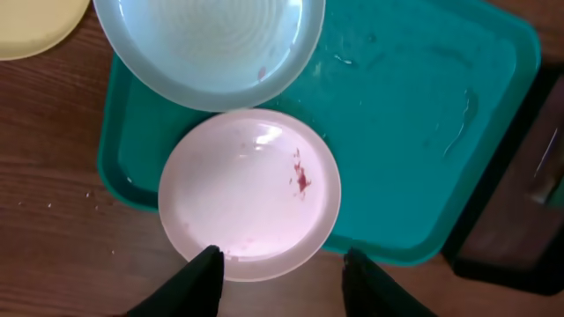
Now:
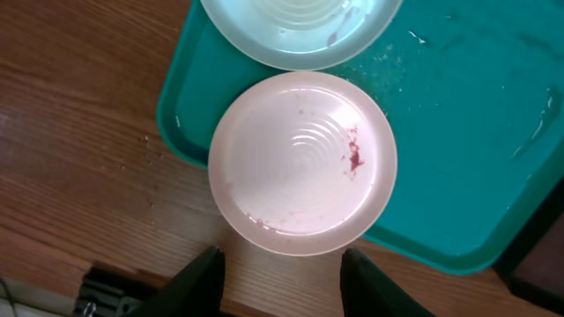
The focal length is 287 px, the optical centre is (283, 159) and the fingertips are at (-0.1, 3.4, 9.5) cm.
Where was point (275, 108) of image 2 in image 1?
[217, 146]
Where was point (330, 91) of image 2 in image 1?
[267, 122]
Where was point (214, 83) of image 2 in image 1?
[152, 129]
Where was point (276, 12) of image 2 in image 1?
[200, 57]
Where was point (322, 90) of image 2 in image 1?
[260, 123]
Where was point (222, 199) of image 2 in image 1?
[177, 239]
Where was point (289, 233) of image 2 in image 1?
[252, 259]
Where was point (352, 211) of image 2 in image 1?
[309, 227]
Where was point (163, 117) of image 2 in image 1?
[105, 169]
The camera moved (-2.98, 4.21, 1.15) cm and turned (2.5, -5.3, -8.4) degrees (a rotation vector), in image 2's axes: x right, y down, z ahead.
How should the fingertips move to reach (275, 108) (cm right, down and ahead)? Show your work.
Match in image 1: (217, 146)
Lens distortion: small
Corrected for the turn = (217, 146) rotated by (-2.5, 5.3, 8.4) degrees = (246, 151)
Parallax in y = 151 - 108 = 43 px
Pixels from centre = 151 - 159 = -8 px
Depth = (focal length × move down - pixels from centre × move ahead) / parallax = (287 × 4.21 - (-8) × 1.15) / 43 = (1208.27 - (-9.2)) / 43 = 1217.47 / 43 = 28.3 cm
Right of the camera = (x - centre x) × depth / focal length = (275 - 283) × 28.3 / 287 = -0.8 cm
Down from the camera = (y - centre y) × depth / focal length = (108 - 159) × 28.3 / 287 = -5.0 cm
Offset = (right, down, depth) - fingertips = (-0.8, -5.0, 28.3) - (-0.1, 3.4, 9.5) = (-0.7, -8.4, 18.8) cm
Between the fingers? no
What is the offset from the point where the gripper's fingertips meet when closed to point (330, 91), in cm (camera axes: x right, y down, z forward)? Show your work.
Match in image 1: (267, 122)
Lens distortion: small
Corrected for the turn = (267, 122) rotated by (-2.5, 5.3, 8.4) degrees = (298, 135)
Parallax in y = 135 - 91 = 44 px
Pixels from centre = 135 - 159 = -24 px
Depth = (focal length × move down - pixels from centre × move ahead) / parallax = (287 × 4.21 - (-24) × 1.15) / 44 = (1208.27 - (-27.6)) / 44 = 1235.87 / 44 = 28.1 cm
Right of the camera = (x - centre x) × depth / focal length = (330 - 283) × 28.1 / 287 = 4.6 cm
Down from the camera = (y - centre y) × depth / focal length = (91 - 159) × 28.1 / 287 = -6.7 cm
Offset = (right, down, depth) - fingertips = (4.6, -6.7, 28.1) - (-0.1, 3.4, 9.5) = (4.7, -10.1, 18.6) cm
Between the fingers? no
